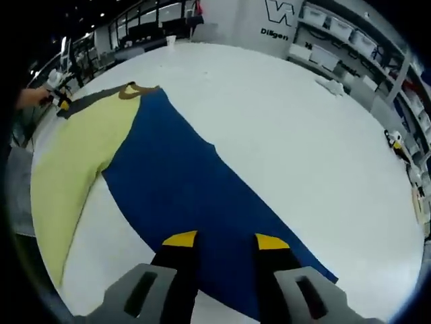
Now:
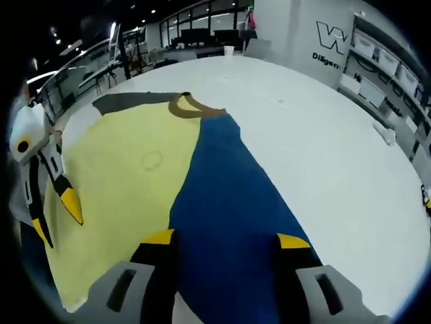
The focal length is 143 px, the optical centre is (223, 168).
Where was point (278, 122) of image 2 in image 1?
[202, 85]
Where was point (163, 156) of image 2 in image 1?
[115, 126]
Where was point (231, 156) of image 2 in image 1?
[160, 112]
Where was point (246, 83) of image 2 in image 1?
[182, 64]
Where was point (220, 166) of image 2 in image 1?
[152, 120]
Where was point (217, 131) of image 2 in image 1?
[151, 100]
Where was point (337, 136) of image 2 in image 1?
[263, 86]
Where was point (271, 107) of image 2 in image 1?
[199, 77]
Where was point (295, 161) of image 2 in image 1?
[212, 106]
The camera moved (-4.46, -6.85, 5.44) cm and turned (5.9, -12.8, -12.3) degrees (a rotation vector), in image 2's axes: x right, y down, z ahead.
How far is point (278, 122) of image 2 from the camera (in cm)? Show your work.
Same point in image 1: (202, 85)
Lens distortion: too large to triangulate
Depth by eye ≈ 23.4 cm
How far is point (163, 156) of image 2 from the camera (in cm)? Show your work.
Same point in image 1: (115, 126)
Lens distortion: too large to triangulate
Depth by eye ≈ 17.4 cm
